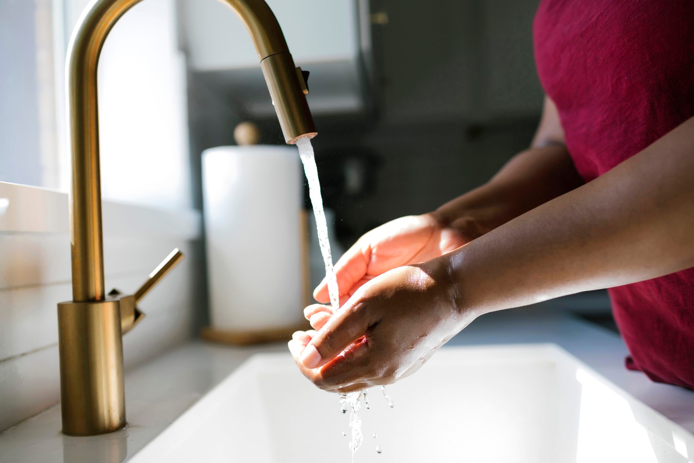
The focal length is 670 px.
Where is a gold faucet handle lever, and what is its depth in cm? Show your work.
Pixel: (159, 273)
Edges: (134, 303), (180, 250)
Apparent size = sqrt((180 - 134)^2 + (303 - 250)^2) = 70 px
Actual size: about 6.6 cm
Depth = focal length * actual size / apparent size = 670 * 6.6 / 70 = 63.2 cm
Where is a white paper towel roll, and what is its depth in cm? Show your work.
Pixel: (253, 236)
Edges: (250, 146), (257, 330)
Apparent size = sqrt((257 - 250)^2 + (330 - 146)^2) = 184 px
Actual size: about 26.8 cm
Depth = focal length * actual size / apparent size = 670 * 26.8 / 184 = 97.6 cm
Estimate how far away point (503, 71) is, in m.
1.19
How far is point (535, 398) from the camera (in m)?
0.81
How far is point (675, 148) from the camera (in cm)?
43.7
